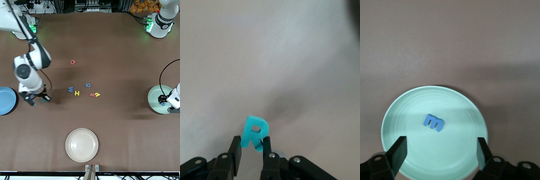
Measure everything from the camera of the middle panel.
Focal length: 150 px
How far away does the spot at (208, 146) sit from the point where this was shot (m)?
0.212 meters

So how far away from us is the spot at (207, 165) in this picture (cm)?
11.0 centimeters

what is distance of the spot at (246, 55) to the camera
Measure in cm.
20.4 centimeters

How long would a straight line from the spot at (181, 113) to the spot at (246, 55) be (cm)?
13.1 centimeters

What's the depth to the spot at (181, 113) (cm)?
20.9 centimeters

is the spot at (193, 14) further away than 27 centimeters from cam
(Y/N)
N

